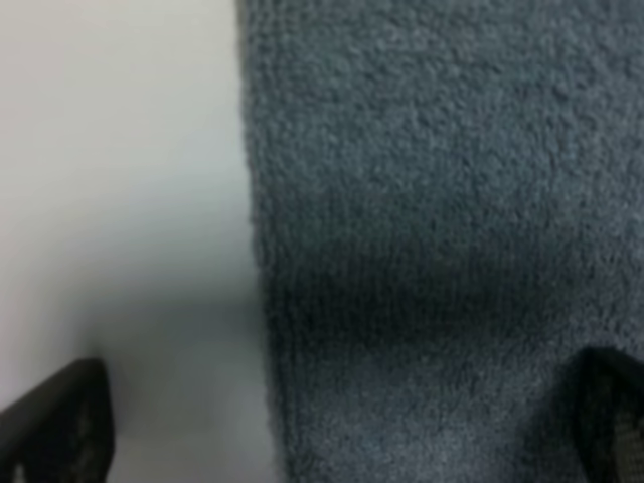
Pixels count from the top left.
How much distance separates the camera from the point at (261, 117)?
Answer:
~4 in
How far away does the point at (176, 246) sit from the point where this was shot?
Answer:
~4 in
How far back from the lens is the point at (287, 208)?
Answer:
~4 in
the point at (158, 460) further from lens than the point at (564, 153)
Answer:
Yes
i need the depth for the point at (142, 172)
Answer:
~4 in
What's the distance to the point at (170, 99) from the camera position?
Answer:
~4 in
